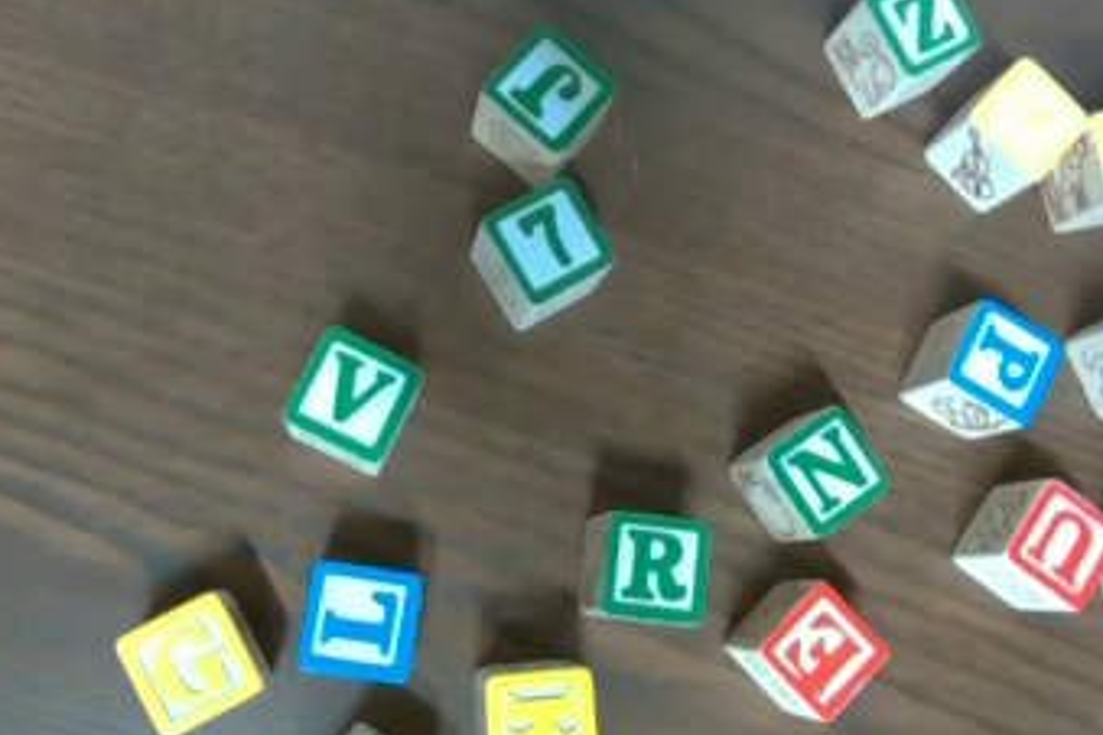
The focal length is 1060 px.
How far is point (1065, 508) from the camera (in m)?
0.316
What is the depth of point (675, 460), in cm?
33.3
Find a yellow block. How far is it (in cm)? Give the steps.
Pixel: (196, 668)
Opposite edges: (137, 693), (246, 635)
Apparent size = sqrt((246 - 137)^2 + (693 - 635)^2) = 123 px
Physical size: about 3.2 cm
Depth = focal length * physical size / apparent size = 1060 * 3.2 / 123 = 27.6 cm
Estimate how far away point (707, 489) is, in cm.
33.4
